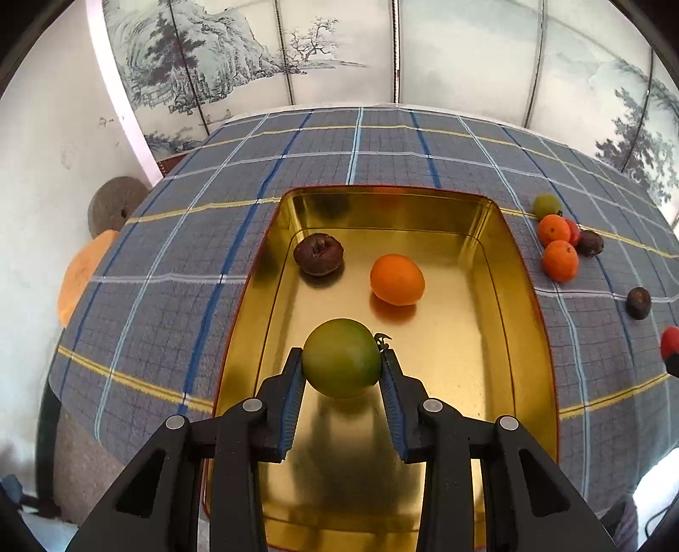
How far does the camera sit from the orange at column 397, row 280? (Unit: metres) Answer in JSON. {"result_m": 0.167}
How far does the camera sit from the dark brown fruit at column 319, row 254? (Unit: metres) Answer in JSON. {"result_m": 0.194}
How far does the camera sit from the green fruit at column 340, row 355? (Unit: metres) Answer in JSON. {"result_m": 0.107}
